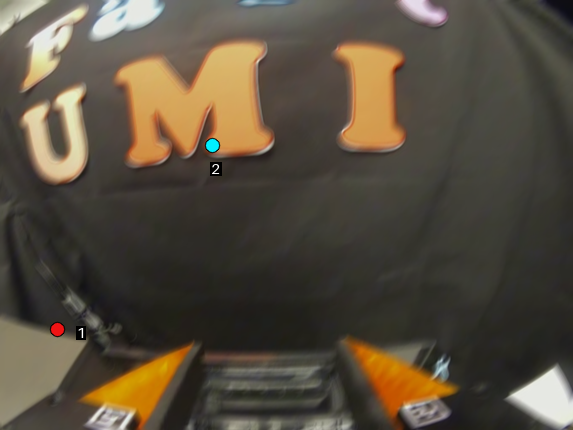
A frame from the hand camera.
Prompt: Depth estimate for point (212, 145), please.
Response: 615 millimeters.

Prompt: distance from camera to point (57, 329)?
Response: 864 millimeters.

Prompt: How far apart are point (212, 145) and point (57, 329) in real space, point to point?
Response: 1226 millimeters.

